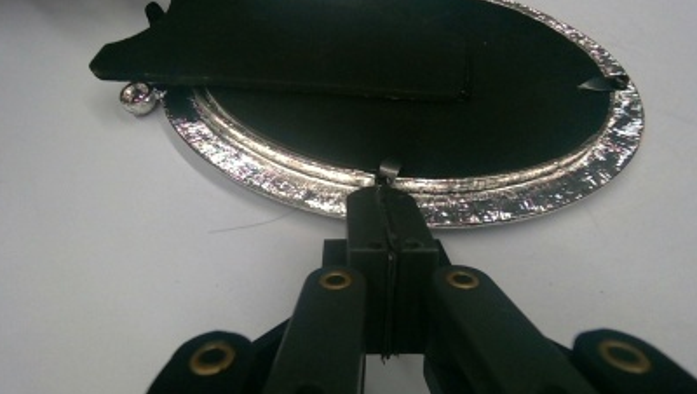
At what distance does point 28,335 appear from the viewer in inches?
3.86

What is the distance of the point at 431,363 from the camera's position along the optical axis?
72mm

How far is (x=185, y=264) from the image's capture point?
4.27 inches

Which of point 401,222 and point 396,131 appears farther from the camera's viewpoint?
point 396,131

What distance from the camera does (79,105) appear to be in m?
0.139

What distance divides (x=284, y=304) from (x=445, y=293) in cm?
5.1

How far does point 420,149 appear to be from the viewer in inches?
4.16

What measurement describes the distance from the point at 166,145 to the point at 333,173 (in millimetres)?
67

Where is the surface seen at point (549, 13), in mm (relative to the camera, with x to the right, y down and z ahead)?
(90, -83, 169)

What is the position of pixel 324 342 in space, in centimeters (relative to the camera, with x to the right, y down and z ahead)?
(-0.3, 2.1, 5.5)

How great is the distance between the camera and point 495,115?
116mm

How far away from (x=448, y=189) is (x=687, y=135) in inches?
4.05

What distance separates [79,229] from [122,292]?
0.090 feet

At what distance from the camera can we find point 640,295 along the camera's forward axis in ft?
0.347

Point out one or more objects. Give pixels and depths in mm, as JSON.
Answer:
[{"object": "small silver bead", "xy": [138, 100], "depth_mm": 135}]

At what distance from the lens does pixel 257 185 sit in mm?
106

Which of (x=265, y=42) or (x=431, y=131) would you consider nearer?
(x=431, y=131)
